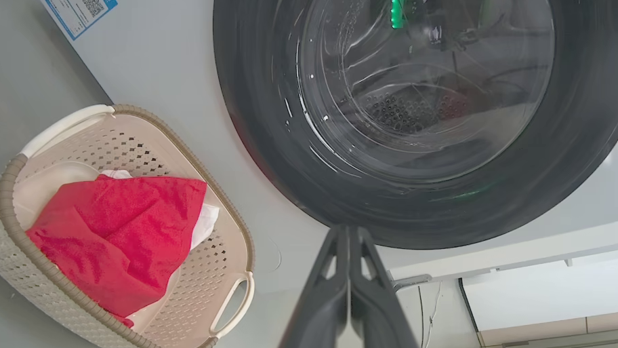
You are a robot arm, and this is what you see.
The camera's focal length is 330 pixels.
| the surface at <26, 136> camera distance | 42 cm |
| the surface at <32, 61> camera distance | 45 cm |
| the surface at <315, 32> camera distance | 40 cm |
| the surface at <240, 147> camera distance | 47 cm |
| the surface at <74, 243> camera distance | 35 cm |
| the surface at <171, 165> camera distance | 45 cm |
